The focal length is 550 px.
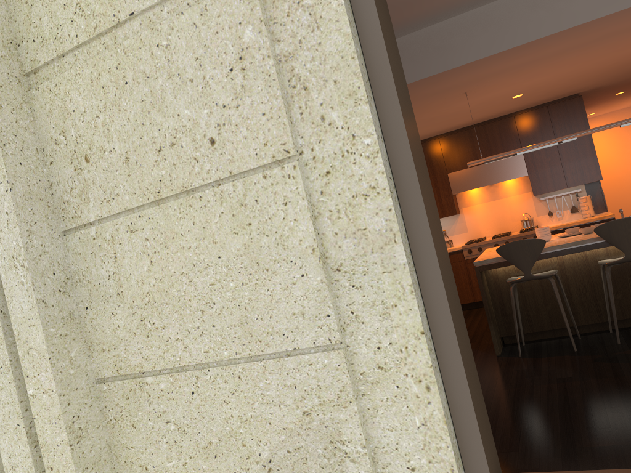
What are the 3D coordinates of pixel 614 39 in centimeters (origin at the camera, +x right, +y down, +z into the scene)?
(270, -178, 493)

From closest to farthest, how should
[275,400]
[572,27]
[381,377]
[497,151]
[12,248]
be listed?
[381,377] < [275,400] < [12,248] < [572,27] < [497,151]

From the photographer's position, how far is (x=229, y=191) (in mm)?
1615

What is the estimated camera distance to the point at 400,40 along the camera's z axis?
15.5ft

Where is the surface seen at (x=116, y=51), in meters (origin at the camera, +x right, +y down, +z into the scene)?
(-0.64, -0.59, 1.75)

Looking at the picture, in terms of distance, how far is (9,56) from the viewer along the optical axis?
191cm

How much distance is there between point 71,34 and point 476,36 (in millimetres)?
3551

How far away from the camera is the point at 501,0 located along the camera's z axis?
4397 mm

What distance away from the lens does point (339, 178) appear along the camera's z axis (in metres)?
1.49

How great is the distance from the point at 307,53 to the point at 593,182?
7429mm

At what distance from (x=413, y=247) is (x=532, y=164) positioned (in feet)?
22.5

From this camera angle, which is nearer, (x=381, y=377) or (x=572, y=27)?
(x=381, y=377)

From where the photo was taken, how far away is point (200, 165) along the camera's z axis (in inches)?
65.0

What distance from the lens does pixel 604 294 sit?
16.4ft

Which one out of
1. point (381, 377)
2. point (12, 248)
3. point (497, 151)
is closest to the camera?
point (381, 377)

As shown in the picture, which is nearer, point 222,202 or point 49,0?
point 222,202

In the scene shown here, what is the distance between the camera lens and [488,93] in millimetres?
6005

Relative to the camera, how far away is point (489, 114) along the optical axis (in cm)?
743

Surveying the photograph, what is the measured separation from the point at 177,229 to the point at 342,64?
2.33 feet

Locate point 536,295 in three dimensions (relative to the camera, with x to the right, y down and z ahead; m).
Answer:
(2.13, 0.57, 5.26)

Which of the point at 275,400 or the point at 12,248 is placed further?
the point at 12,248

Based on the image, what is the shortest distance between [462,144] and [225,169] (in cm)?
693

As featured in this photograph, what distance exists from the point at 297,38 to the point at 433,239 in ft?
2.18
